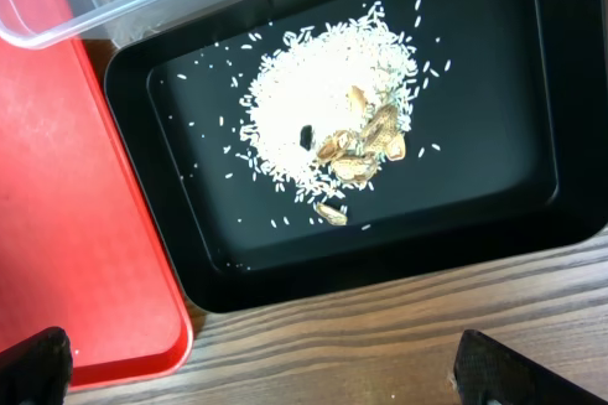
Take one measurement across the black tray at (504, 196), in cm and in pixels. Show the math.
Real size: about 27.0 cm
Edges: (135, 171), (607, 77)
Apparent size = sqrt((607 - 135)^2 + (171 - 77)^2) = 481 px
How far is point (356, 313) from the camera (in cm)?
31.2
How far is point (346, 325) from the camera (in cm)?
31.6
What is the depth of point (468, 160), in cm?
26.2
